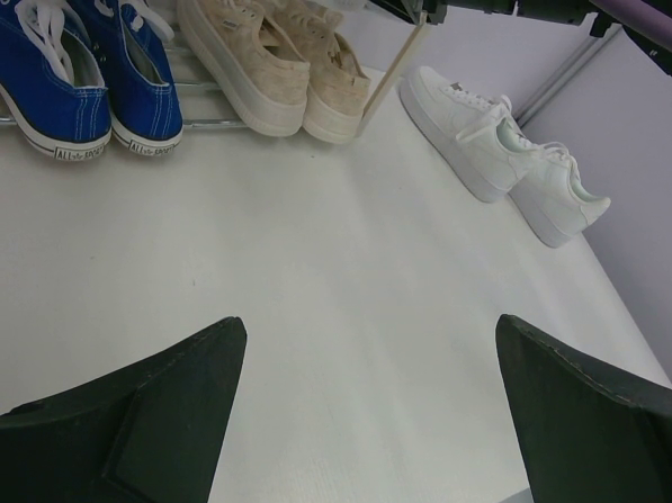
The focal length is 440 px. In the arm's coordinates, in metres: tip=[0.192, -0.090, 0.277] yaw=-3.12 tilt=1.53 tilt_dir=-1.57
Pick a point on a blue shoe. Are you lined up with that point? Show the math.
Blue shoe: pixel (53, 90)
Spot straight below the gripper: (208, 479)
Gap right in the image ≈ -0.197 m
Gap up in the image ≈ 0.246 m
Image right, in the arm's axes = (cos(yaw), sin(yaw)) = (cos(-3.12), sin(-3.12)) = (-1.000, -0.022)
Image up, in the arm's axes = (-sin(yaw), cos(yaw)) = (0.022, -1.000)
Move = gap right × image right + gap up × image up = -0.197 × (-1.000, -0.022) + 0.246 × (0.022, -1.000) = (0.202, -0.242) m
New position = tip + move = (0.192, -0.090) + (0.202, -0.242) = (0.394, -0.332) m
Length of the move = √(0.202² + (-0.242)²) = 0.315 m
Lined up (within 0.02 m)? 0.315 ≥ 0.02, so no
